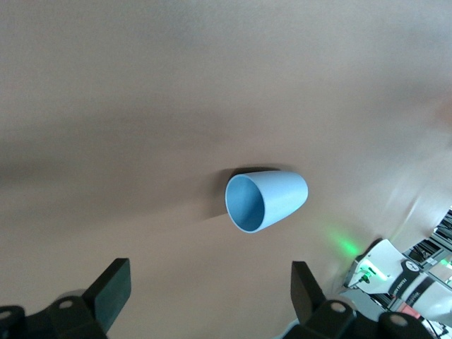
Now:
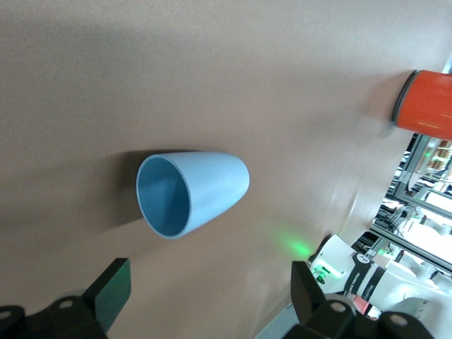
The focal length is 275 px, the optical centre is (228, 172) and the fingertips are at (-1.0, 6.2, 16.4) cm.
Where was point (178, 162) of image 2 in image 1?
[257, 179]
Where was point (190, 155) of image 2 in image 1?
[265, 173]
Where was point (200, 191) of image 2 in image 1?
[271, 201]
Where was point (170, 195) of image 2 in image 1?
[249, 201]
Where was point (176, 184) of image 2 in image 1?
[255, 195]
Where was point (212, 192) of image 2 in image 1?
[280, 202]
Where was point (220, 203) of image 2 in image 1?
[285, 209]
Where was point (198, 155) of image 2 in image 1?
[271, 173]
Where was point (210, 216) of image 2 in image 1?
[278, 219]
